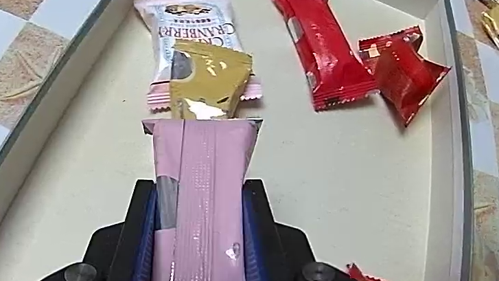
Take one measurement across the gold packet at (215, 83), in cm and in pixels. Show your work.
Physical span ≈ 3.5 cm
Edge pixels: (171, 78), (245, 87)
Apparent span = √((245 - 171)² + (87 - 78)²) = 75 px
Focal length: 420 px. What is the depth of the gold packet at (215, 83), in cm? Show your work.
Distance from the camera = focal length × physical span / apparent span = 420 × 3.5 / 75 = 19.6 cm
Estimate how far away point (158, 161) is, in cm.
11.5
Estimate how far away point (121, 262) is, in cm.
8.1
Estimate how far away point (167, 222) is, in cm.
10.4
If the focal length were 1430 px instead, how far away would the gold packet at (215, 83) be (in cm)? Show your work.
Distance from the camera = focal length × physical span / apparent span = 1430 × 3.5 / 75 = 66.7 cm
